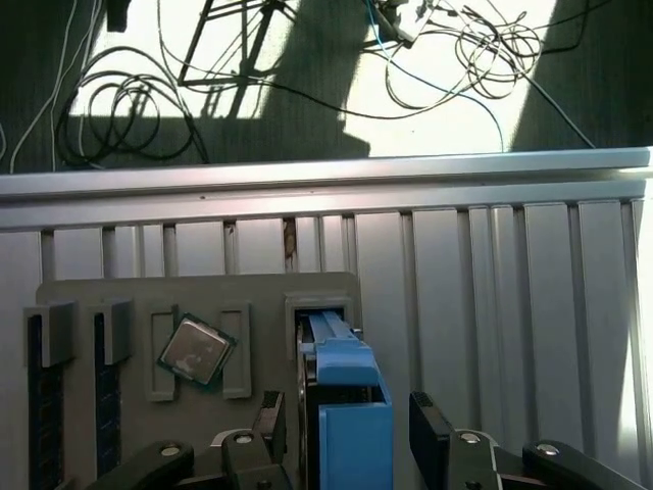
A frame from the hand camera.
Camera distance of the surface at (178, 295)? Answer in a sentence.

The photo places the surface at (178, 295) at a depth of 25.7 centimetres.

Camera distance of the processor chip at (195, 352)? Answer in a sentence.

The photo places the processor chip at (195, 352) at a depth of 24.7 centimetres.

Camera distance of the disk at (342, 392)? Answer in a sentence.

The photo places the disk at (342, 392) at a depth of 11.6 centimetres.

Camera distance of the surface at (598, 412)? Answer in a sentence.

The photo places the surface at (598, 412) at a depth of 27.9 centimetres.

Camera distance of the surface at (229, 208)? Answer in a sentence.

The photo places the surface at (229, 208) at a depth of 27.1 centimetres.

Camera distance of the surface at (434, 352)? Answer in a sentence.

The photo places the surface at (434, 352) at a depth of 27.5 centimetres.

The surface at (186, 430) and the surface at (199, 118): which is further from the camera? Answer in a sentence.

Comparing how far the surface at (186, 430) and the surface at (199, 118) are from the camera, the farther is the surface at (199, 118).

What's the z-distance of the surface at (278, 33) from the camera? Answer in a sentence.

From the lens, the surface at (278, 33) is about 112.8 centimetres away.

